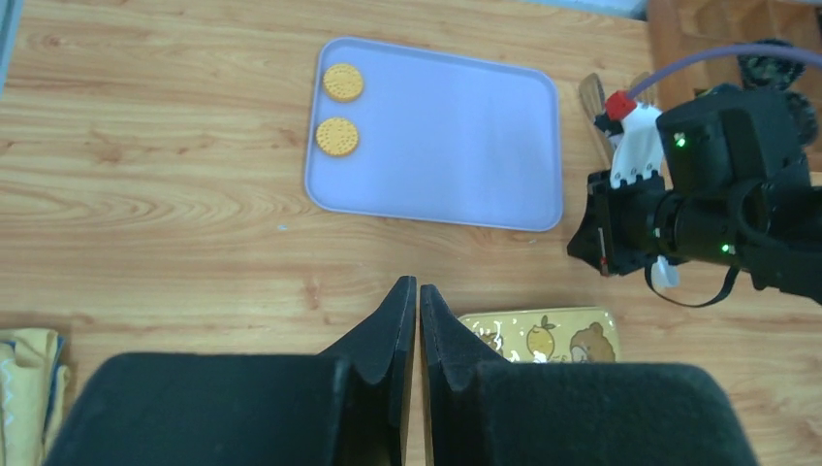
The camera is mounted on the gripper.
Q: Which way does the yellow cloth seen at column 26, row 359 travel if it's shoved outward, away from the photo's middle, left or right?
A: left
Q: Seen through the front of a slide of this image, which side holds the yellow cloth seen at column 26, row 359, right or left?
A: left
